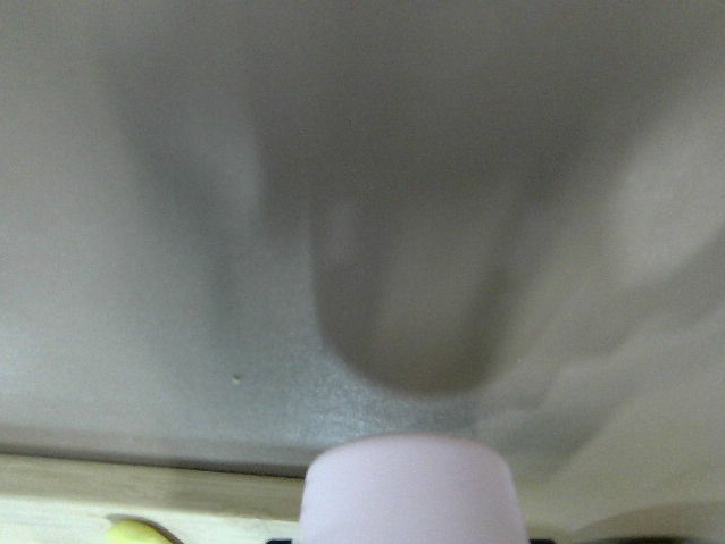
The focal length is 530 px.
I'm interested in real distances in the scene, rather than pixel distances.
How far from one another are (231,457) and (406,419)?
7.6 cm

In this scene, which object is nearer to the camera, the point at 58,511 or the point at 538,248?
the point at 538,248

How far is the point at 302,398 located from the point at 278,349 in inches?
1.07

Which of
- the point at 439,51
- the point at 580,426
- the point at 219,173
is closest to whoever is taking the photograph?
the point at 439,51

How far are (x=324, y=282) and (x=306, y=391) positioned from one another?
5.3 centimetres

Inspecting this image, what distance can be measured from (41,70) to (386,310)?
0.277 feet

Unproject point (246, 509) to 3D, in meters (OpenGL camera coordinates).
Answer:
(-0.046, -0.093, -0.207)

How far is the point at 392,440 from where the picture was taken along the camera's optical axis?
0.418 feet

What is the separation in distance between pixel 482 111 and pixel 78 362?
0.136 m

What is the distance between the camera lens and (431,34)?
0.256 ft

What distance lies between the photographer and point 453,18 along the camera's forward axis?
7.6cm

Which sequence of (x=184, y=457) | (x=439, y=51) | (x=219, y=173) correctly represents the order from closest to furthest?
(x=439, y=51), (x=219, y=173), (x=184, y=457)

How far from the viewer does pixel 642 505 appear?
0.216 m

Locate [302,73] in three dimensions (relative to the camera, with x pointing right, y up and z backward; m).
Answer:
(-0.010, 0.032, -0.084)

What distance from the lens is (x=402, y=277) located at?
120 millimetres

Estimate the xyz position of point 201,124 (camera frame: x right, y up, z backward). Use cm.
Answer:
(-2.8, 2.6, -9.2)

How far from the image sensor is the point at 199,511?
8.13 inches

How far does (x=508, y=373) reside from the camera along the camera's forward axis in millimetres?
147

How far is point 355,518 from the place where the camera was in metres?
0.114

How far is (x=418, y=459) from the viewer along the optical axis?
4.81 inches

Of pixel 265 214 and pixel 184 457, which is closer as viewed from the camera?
pixel 265 214
